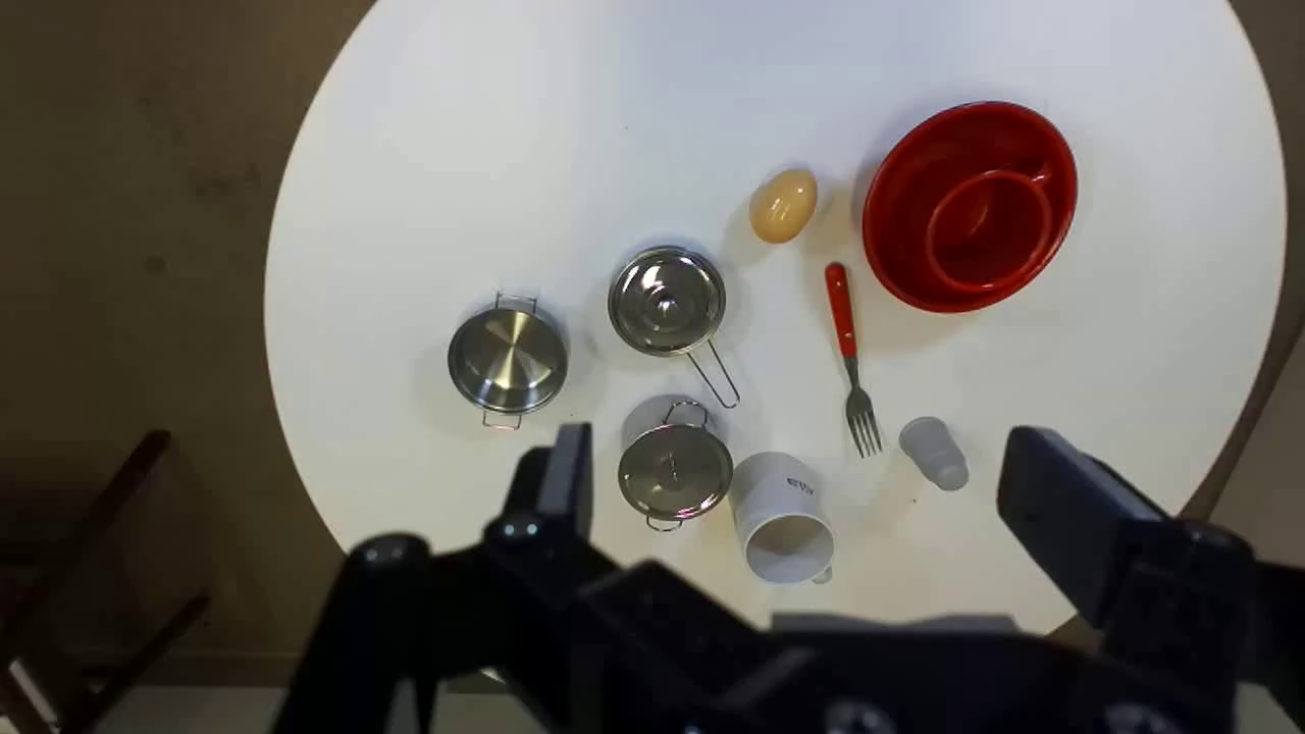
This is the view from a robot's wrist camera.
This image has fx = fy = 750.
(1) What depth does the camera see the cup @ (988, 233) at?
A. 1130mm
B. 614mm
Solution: B.
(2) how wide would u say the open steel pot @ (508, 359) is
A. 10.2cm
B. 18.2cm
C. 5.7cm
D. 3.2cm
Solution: A.
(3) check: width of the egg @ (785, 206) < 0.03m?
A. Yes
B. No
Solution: B.
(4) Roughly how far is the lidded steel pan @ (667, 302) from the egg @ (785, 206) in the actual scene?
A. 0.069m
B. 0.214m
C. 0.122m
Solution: C.
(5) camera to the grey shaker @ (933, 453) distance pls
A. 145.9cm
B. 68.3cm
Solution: B.
